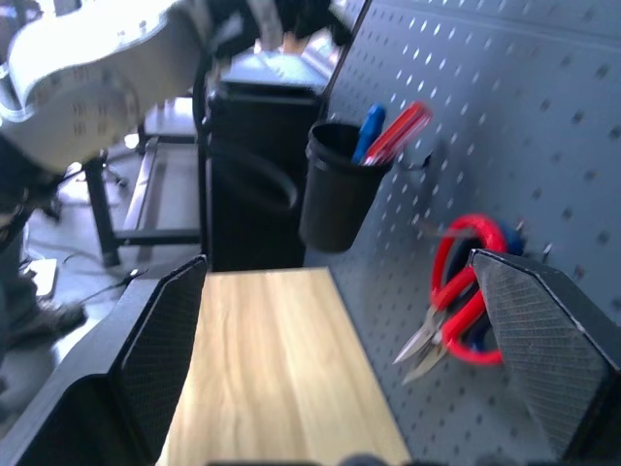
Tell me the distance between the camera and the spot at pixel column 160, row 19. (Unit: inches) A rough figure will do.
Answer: 8 inches.
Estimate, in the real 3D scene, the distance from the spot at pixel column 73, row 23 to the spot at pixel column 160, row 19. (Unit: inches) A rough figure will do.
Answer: 2 inches.
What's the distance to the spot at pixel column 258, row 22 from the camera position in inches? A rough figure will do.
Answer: 9 inches.
